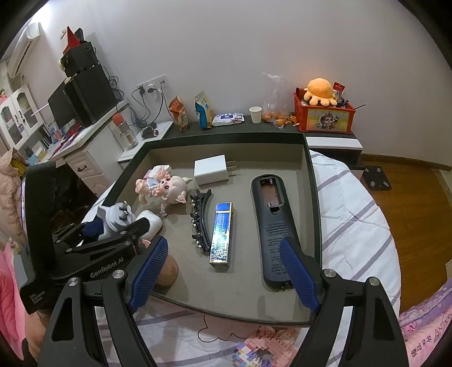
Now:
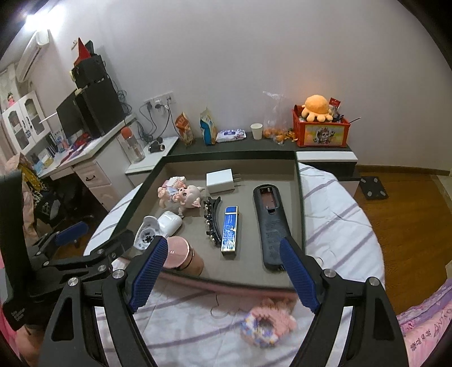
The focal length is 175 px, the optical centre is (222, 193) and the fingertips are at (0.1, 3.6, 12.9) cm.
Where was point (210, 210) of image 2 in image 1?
[198, 206]
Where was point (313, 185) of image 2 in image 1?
[324, 176]
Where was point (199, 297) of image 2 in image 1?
[184, 317]
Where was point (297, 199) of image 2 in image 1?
[307, 194]
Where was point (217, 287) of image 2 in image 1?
[203, 308]
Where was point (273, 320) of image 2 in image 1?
[272, 352]
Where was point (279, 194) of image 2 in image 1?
[283, 186]
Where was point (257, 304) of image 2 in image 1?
[254, 333]
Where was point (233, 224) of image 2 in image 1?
[226, 226]
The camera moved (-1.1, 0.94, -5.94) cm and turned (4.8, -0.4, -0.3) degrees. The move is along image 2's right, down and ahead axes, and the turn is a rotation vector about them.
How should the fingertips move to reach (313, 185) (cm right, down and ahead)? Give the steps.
Match in image 1: (324, 176)
Lens distortion: too large to triangulate
Depth by eye ≈ 29.1 cm
Right of the camera ≈ 16.7 cm
Down from the camera ≈ -1.4 cm
Offset = (right, down, depth) - fingertips = (16.7, -1.4, 29.1) - (0.1, 3.6, 12.9) = (16.6, -5.0, 16.2) cm
Would the fingertips close on that exact spot? no
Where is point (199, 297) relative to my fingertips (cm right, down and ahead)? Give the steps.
Match in image 1: (184, 317)
Lens distortion: too large to triangulate
Depth by eye ≈ 20.2 cm
Right of the camera ≈ -3.2 cm
Down from the camera ≈ 14.0 cm
Offset = (right, down, depth) - fingertips = (-3.2, 14.0, 20.2) - (0.1, 3.6, 12.9) = (-3.3, 10.4, 7.3) cm
Would the fingertips close on that exact spot? no
